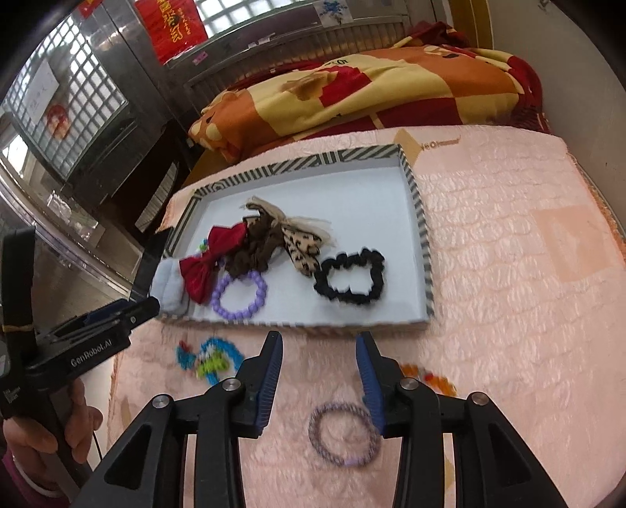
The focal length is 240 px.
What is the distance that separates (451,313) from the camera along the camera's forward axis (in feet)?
0.611

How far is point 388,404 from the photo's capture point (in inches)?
2.77

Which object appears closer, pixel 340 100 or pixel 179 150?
pixel 340 100

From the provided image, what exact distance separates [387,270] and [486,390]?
0.145m

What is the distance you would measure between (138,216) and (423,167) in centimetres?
58.5

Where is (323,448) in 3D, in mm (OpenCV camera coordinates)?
(6, 140, 161)

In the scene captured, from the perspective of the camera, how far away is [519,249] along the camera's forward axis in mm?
187

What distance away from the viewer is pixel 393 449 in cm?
14.8

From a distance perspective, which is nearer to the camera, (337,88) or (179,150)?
(337,88)

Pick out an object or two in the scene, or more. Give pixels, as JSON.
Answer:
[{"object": "purple ring", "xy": [344, 434]}]

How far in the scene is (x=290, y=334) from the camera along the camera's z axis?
220 mm

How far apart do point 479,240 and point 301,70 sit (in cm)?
49.1

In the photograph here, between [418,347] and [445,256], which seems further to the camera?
[445,256]

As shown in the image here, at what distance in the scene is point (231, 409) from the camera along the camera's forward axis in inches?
2.66

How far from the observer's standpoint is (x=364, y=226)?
0.839ft

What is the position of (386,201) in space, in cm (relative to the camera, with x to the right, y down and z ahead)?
(8.3, -8.7, 26.3)

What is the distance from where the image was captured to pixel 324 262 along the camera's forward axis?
0.235m

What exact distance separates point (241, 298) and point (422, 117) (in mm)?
368
